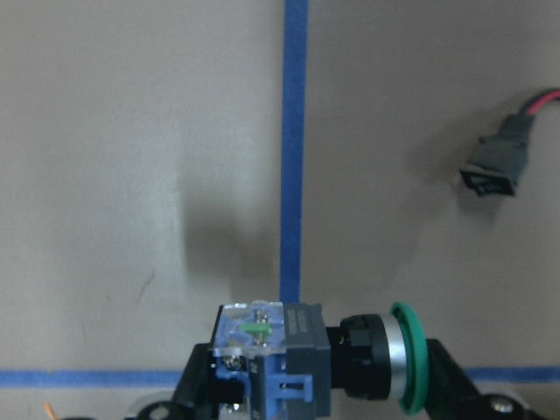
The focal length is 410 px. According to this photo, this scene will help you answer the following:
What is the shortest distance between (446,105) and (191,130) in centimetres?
11.6

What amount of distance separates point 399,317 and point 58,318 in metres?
0.159

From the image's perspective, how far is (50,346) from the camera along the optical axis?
7.84 inches

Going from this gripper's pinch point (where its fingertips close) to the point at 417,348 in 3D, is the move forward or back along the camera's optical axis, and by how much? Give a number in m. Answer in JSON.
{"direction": "back", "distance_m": 0.028}

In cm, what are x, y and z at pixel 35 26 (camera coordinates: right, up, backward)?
(-10.3, 7.7, -16.9)

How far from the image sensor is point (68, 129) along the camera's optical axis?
17.8 cm

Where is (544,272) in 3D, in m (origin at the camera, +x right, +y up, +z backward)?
(0.132, -0.031, -0.204)

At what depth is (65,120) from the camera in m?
0.177

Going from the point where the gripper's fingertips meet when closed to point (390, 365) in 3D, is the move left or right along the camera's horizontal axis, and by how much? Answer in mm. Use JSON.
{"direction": "right", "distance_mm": 22}

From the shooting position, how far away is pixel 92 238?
0.619 ft

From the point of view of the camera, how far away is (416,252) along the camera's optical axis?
19.8 centimetres

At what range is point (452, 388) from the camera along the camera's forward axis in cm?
11.7

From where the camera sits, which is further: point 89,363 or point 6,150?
point 89,363

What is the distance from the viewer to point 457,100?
18.4 cm

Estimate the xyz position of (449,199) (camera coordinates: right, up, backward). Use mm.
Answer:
(79, 6, -193)

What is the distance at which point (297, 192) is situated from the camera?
189 millimetres

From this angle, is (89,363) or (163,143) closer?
(163,143)

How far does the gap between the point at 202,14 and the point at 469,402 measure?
17.0 centimetres

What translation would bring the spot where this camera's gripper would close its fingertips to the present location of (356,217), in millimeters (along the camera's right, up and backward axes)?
(23, 55, -33)

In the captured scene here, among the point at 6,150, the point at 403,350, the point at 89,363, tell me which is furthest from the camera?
the point at 89,363

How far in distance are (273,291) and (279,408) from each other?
7.2 centimetres

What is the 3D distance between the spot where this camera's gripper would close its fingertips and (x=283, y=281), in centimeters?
4.6

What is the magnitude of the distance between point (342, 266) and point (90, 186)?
4.85 inches

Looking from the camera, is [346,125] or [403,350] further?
[346,125]

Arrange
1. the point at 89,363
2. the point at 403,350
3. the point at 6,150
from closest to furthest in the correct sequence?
the point at 403,350, the point at 6,150, the point at 89,363

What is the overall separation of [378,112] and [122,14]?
0.117m

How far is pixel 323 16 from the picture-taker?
0.173 m
